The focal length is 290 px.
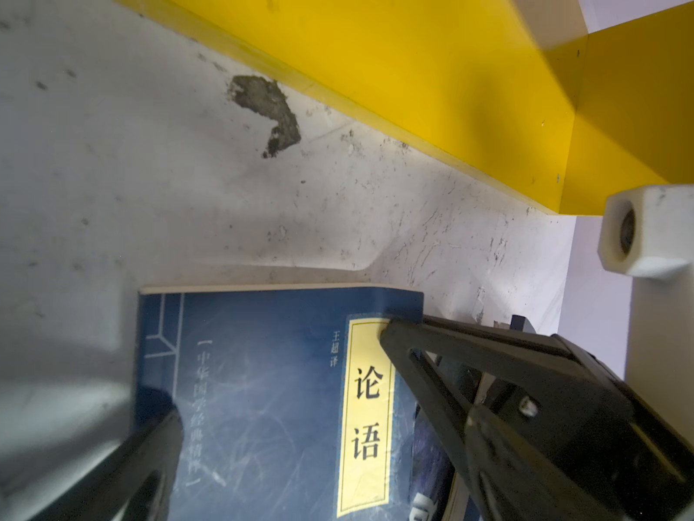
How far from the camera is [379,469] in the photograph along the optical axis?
6.41 inches

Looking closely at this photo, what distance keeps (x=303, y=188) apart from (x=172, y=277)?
2.42 inches

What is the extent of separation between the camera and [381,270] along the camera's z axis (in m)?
0.173

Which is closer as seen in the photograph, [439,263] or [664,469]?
[664,469]

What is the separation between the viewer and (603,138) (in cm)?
35.5

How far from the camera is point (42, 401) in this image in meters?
0.076

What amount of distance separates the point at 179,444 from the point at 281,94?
0.123 metres

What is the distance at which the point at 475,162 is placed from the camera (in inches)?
8.44

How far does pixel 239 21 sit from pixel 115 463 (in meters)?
0.118

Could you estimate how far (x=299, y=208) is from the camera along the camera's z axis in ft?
0.417

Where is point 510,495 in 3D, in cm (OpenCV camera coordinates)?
(4.3, 5.8, 8.1)

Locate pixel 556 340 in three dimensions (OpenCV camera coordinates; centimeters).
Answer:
(10.3, 3.7, 15.4)

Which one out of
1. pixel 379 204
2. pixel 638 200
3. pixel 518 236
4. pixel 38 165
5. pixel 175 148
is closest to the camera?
pixel 38 165

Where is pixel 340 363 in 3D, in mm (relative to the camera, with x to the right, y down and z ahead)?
(-4, 46, 139)

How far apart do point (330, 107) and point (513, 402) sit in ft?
0.473

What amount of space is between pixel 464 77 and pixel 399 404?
0.187 metres

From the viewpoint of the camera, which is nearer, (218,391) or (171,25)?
(171,25)

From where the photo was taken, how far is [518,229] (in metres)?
0.330

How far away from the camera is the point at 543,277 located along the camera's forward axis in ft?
1.384

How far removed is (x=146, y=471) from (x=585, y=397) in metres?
0.141

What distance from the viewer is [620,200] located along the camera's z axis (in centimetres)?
12.5

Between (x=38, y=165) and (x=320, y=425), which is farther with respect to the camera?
(x=320, y=425)

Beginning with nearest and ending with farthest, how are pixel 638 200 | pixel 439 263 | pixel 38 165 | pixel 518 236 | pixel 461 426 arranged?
pixel 38 165
pixel 638 200
pixel 461 426
pixel 439 263
pixel 518 236
